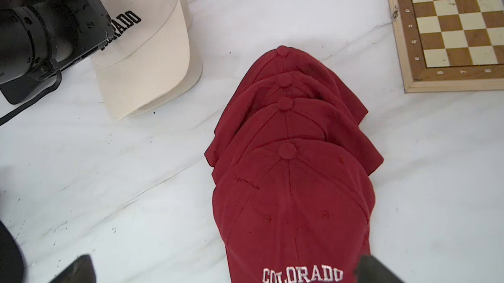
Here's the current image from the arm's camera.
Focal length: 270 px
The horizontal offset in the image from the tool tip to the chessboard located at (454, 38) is 0.305 m right.
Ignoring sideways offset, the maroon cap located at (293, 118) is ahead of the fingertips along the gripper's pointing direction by 0.180 m.
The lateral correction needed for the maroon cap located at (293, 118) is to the right.
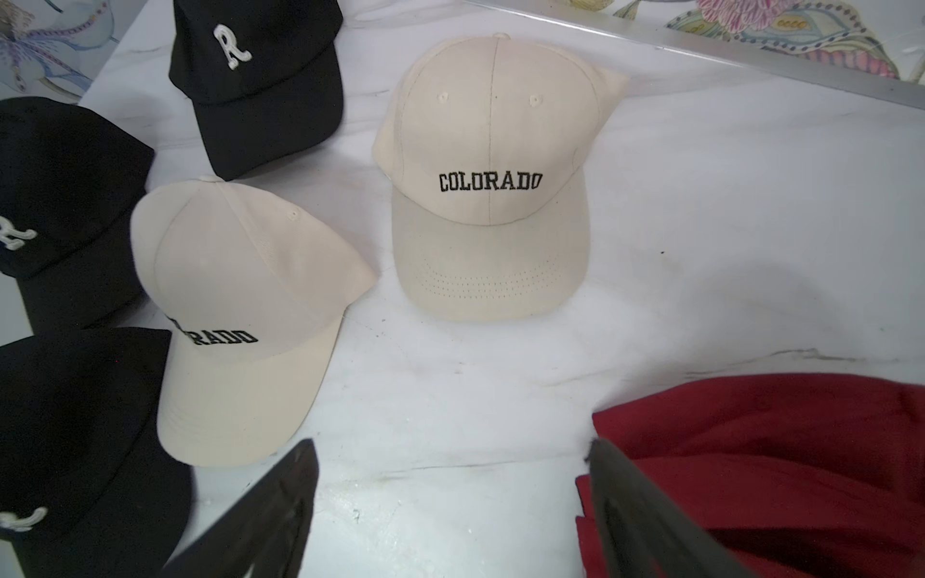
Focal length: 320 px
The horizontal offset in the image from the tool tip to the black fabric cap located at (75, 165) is 0.366 m left.
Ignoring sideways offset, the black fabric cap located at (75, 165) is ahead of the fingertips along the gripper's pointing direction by 0.257 m.
